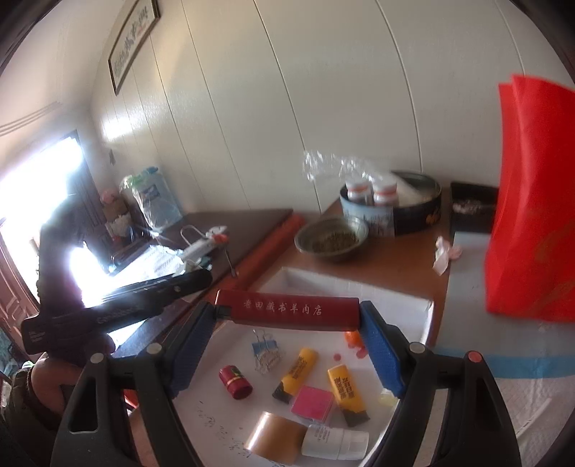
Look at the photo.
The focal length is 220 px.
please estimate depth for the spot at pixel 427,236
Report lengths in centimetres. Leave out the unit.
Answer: 38.7
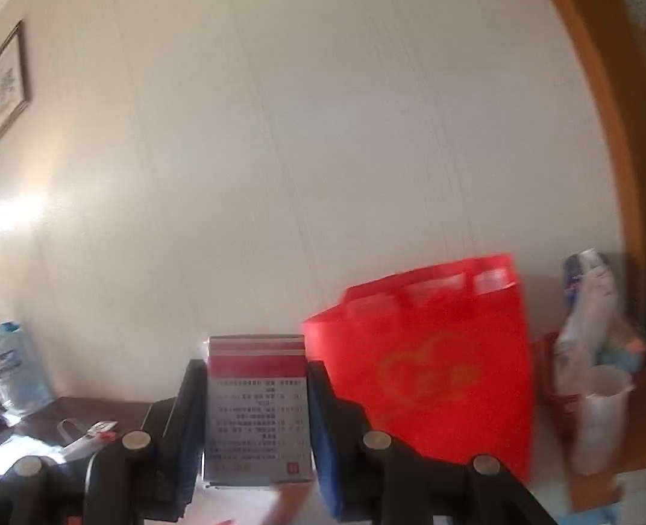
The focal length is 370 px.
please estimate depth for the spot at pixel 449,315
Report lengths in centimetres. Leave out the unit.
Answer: 35.6
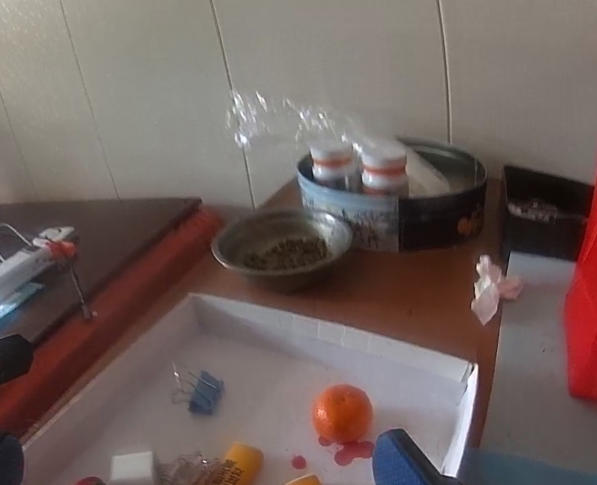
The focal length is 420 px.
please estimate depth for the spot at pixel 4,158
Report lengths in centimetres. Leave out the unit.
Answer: 110.2
